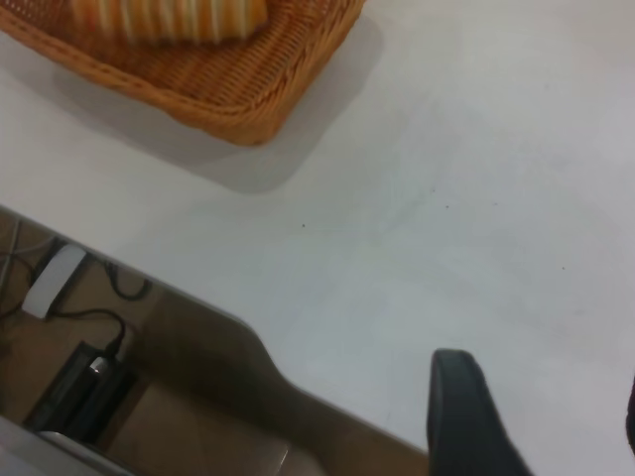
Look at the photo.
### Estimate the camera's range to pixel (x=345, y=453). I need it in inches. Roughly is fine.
42

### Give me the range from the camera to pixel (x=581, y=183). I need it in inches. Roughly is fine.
18

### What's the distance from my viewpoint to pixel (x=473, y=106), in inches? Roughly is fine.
19

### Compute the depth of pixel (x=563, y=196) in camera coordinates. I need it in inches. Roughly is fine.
18

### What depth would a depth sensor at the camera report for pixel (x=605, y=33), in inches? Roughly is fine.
20

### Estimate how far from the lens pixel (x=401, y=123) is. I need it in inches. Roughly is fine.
19

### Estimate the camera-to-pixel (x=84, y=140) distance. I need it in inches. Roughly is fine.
19

